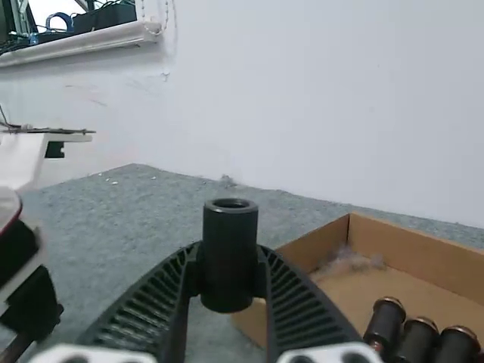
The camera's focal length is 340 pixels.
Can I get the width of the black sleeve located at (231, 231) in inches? 0.7
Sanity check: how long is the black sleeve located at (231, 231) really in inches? 1.6
